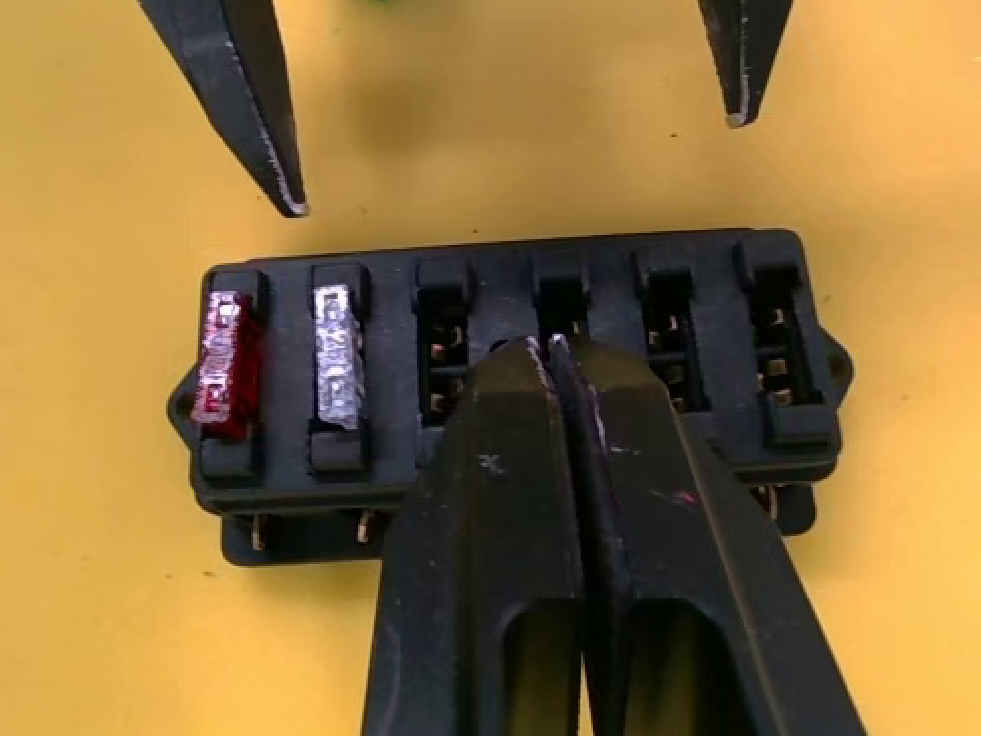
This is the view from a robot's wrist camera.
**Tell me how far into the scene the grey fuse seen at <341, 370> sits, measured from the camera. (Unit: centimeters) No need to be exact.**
The depth is 10 cm.

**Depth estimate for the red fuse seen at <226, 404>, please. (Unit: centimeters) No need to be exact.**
Around 10 cm.

